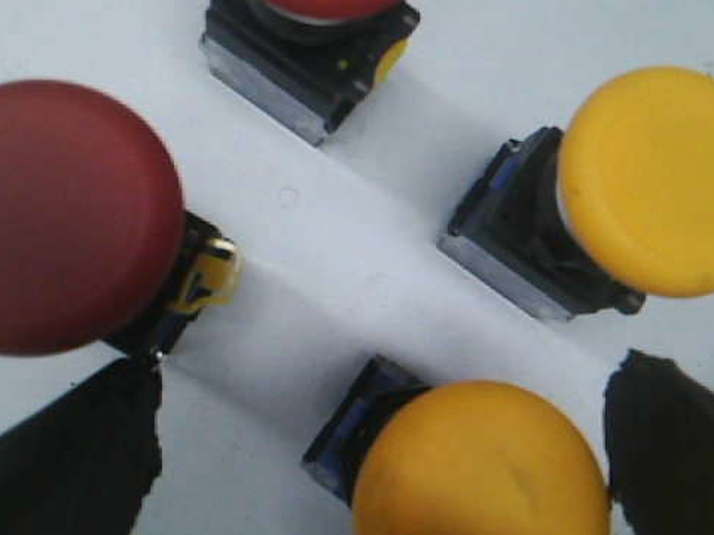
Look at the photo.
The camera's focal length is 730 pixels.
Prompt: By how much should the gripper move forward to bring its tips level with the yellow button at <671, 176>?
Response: 0.7 inches along the approach axis.

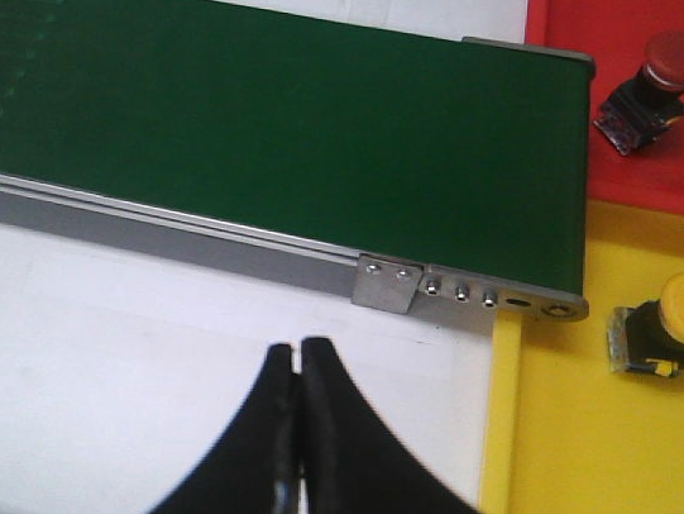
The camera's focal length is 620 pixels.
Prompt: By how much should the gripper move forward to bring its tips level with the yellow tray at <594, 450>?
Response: 6.5 inches along the approach axis.

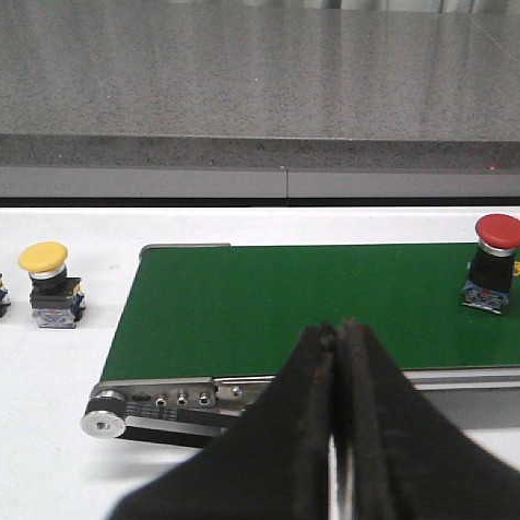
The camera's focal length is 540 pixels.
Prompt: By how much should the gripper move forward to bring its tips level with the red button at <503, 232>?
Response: 11.7 inches along the approach axis.

